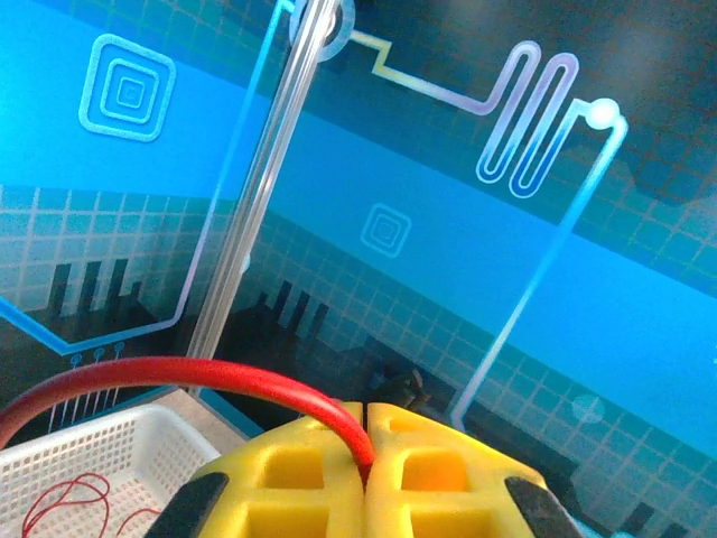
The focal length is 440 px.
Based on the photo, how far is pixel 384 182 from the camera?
0.72 m

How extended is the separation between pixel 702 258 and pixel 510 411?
33.7 cm

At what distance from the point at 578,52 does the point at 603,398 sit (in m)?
0.48

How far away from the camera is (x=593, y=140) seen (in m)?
0.59

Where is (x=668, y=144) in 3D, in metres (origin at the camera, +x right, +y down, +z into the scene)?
(0.396, -0.159, 0.552)

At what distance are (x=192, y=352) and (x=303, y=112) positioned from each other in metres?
0.53

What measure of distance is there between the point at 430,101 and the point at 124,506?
743 mm

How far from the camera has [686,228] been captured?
555 mm

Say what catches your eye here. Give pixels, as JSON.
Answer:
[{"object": "red cable", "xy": [179, 376]}]

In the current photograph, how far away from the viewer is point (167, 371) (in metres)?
0.07

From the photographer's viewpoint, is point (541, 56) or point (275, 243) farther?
point (275, 243)

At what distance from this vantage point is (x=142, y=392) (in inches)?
32.88

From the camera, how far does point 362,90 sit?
71.5cm

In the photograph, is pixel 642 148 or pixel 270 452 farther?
pixel 642 148

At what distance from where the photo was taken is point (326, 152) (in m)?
0.76

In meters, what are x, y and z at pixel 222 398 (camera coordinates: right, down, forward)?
(-0.288, 0.275, 0.919)

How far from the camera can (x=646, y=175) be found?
56.6 cm

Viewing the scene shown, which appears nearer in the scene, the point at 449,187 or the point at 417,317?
the point at 449,187
